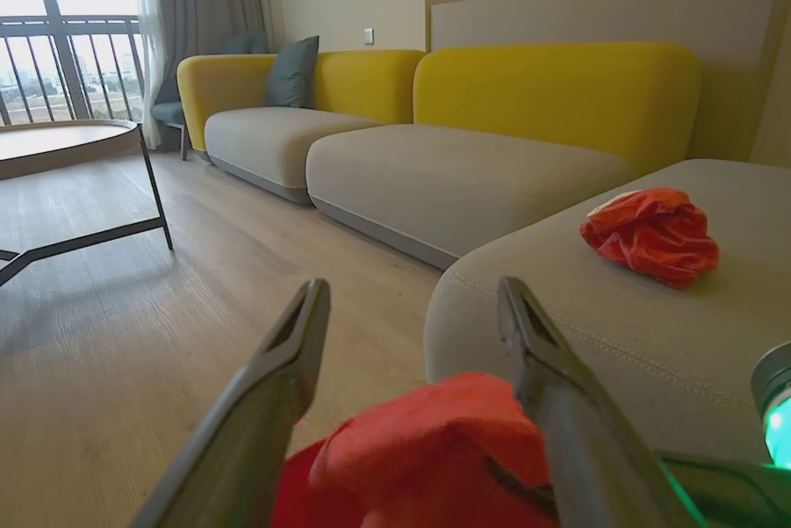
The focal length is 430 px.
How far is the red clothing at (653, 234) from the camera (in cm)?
52.1
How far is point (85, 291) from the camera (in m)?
1.288
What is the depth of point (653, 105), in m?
1.239
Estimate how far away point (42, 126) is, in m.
1.337
